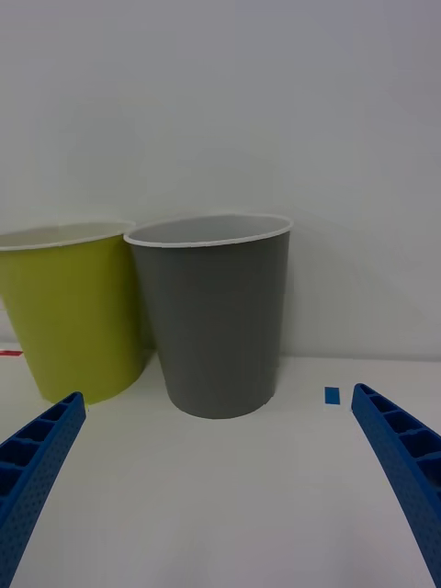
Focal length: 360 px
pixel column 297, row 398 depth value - 0.487 meters
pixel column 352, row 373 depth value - 0.534 meters
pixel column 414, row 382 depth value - 0.502 meters
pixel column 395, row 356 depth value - 0.570 meters
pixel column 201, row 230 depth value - 0.541 meters
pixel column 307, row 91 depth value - 0.462 meters
